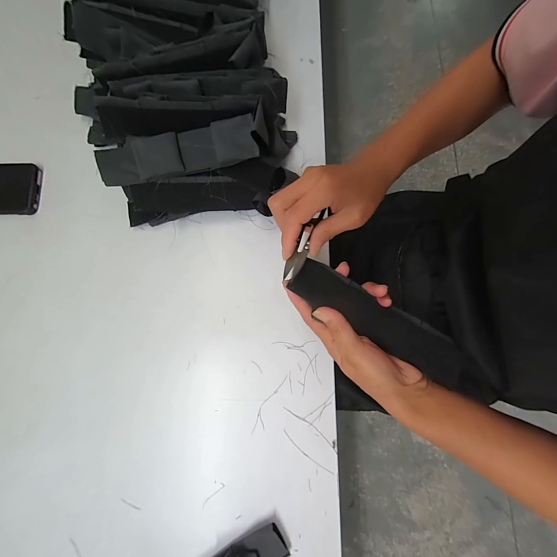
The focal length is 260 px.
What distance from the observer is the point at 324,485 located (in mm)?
318

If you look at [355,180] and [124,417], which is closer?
[355,180]

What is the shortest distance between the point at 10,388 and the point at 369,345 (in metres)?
0.46

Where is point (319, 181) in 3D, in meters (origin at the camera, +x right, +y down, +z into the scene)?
(0.034, -0.081, 0.215)

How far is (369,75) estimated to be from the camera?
1.32 m

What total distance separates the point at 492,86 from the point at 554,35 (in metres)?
0.06

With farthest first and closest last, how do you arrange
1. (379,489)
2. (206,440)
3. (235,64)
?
(379,489), (206,440), (235,64)

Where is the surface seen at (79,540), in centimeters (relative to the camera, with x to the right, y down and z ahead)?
(-23.2, 30.6, 30.1)

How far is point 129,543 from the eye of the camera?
0.30 m

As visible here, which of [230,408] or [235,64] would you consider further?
[230,408]

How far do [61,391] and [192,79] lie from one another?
16.57 inches

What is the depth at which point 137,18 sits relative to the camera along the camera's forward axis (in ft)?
0.98

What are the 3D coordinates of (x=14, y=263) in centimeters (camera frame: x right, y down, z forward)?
(-37.4, -2.1, 36.6)

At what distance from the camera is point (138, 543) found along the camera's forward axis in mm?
305

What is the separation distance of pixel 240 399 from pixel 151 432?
119mm

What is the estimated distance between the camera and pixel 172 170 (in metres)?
0.32

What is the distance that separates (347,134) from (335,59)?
0.40 metres

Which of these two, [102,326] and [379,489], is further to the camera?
[379,489]

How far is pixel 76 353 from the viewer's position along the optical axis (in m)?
0.35

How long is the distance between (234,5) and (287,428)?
519 millimetres

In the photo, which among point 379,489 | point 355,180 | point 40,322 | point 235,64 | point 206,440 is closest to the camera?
point 355,180

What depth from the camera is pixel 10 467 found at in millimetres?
315

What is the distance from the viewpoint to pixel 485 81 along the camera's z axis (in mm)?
256
